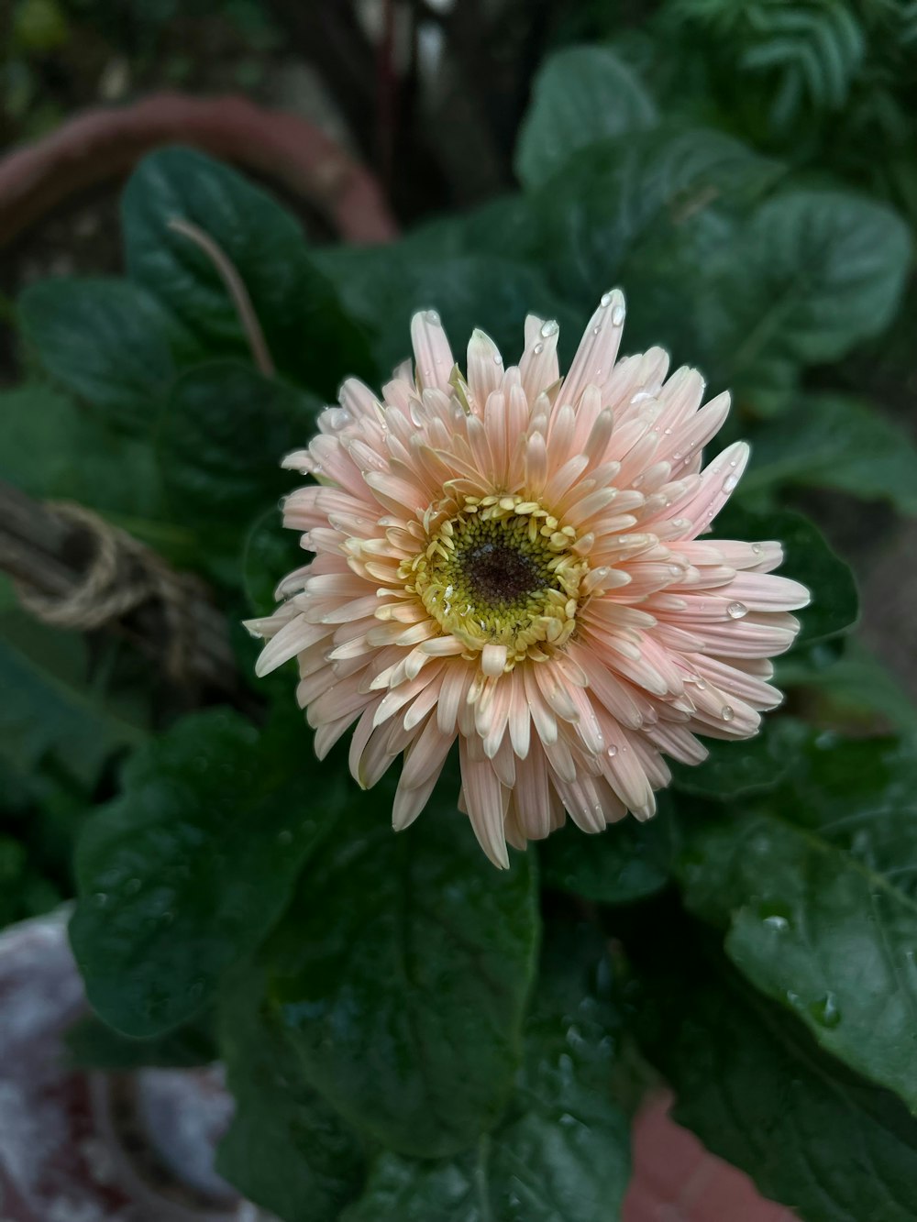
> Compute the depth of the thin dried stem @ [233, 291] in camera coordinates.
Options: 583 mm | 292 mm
292 mm
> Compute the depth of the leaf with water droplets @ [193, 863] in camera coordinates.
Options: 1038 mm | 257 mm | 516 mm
257 mm
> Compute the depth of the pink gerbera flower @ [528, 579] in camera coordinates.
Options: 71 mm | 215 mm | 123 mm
215 mm
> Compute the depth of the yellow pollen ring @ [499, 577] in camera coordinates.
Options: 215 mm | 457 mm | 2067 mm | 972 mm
215 mm
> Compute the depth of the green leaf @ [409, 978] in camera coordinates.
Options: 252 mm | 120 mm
252 mm
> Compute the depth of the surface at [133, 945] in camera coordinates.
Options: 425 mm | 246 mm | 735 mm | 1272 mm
246 mm
